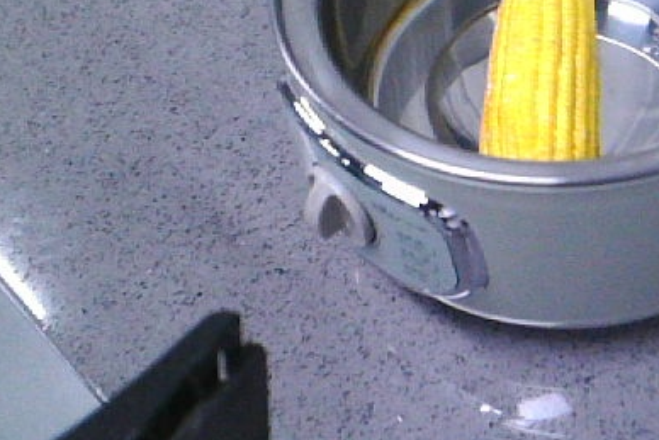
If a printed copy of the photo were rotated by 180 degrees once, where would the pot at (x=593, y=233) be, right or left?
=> left
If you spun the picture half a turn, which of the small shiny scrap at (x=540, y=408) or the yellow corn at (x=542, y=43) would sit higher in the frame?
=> the small shiny scrap
